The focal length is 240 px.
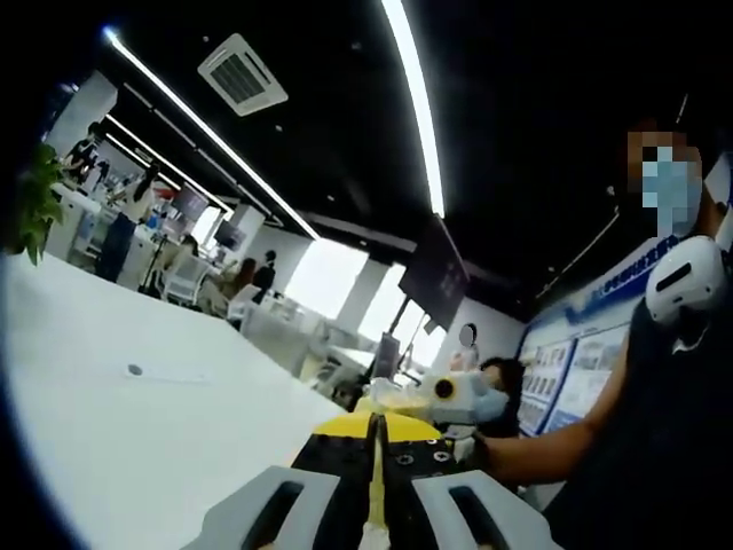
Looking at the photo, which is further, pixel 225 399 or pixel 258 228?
pixel 258 228

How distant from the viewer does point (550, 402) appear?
6.051 ft

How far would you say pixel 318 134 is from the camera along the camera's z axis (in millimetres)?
2390

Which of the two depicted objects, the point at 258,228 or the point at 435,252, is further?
the point at 258,228

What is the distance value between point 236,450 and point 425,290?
89.4 centimetres

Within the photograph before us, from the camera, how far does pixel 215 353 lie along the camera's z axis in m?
0.696

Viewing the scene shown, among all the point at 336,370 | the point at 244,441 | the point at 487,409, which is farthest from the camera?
the point at 336,370

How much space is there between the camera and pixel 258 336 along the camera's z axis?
45.54 inches

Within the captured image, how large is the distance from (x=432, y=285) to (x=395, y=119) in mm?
1858

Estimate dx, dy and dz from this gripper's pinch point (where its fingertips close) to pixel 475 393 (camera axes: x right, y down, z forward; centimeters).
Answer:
(11.6, 6.0, 12.9)

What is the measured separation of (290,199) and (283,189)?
0.364 metres

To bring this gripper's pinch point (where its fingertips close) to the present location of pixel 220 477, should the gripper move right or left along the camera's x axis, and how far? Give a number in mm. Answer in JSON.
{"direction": "left", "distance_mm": 250}

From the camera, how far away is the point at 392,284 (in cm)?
519.2

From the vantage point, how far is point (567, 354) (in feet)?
6.451

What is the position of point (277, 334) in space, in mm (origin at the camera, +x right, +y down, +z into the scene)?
(-517, 178, 1159)

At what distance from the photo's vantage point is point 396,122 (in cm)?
189.6

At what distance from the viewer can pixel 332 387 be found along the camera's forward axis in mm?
2269

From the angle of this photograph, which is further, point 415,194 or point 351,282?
point 351,282

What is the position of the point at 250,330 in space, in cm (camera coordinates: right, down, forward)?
(-68.9, 16.8, 116.4)

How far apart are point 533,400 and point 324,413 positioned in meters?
2.675

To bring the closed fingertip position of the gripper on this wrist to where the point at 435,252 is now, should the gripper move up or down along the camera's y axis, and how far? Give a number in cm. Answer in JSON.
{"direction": "up", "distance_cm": 24.8}

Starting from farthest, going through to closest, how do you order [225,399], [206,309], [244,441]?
[206,309] → [225,399] → [244,441]

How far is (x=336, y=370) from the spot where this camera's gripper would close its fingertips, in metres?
2.317

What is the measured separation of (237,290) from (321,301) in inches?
100.82

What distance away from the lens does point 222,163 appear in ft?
12.072

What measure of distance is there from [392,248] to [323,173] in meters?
1.979

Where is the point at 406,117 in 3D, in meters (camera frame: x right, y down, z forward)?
(0.254, -1.706, 1.802)
